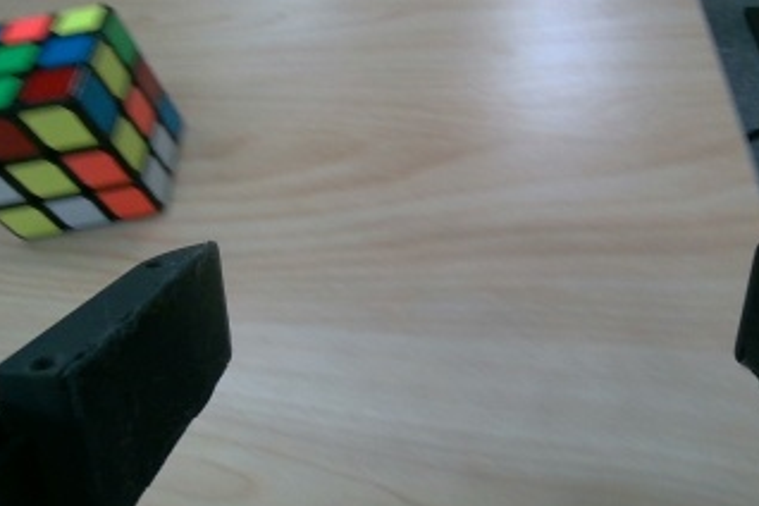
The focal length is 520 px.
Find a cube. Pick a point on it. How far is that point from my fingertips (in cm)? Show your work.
Where the fingertips would meet: pixel (478, 256), depth ≈ 11.2 cm
Cube: pixel (46, 120), depth ≈ 16.1 cm
Ahead = object depth - fingertip depth = 16.1 - 11.2 = 4.9 cm
Right of the fingertips ≈ -13.1 cm
Down from the fingertips ≈ -4.0 cm
Total distance = sqrt(ahead^2 + right^2 + down^2) = sqrt(4.9^2 + (-13.1)^2 + (-4.0)^2) = 14.5 cm
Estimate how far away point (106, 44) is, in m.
0.181
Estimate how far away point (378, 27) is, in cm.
26.5
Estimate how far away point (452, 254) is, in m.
0.175
